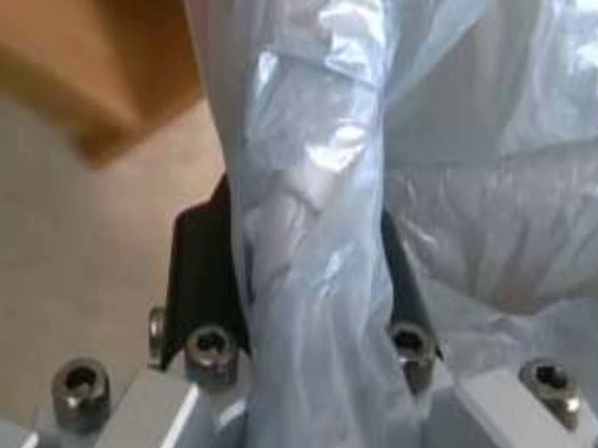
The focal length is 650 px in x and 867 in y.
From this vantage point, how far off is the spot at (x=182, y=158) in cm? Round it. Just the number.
57
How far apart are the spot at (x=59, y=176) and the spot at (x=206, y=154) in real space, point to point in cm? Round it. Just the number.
16
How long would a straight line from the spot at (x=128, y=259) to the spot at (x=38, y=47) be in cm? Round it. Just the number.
16
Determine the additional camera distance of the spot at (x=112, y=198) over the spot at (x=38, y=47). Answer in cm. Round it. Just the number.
11
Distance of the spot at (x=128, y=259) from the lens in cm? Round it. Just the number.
50
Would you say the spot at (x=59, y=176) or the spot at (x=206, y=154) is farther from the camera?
spot at (x=206, y=154)
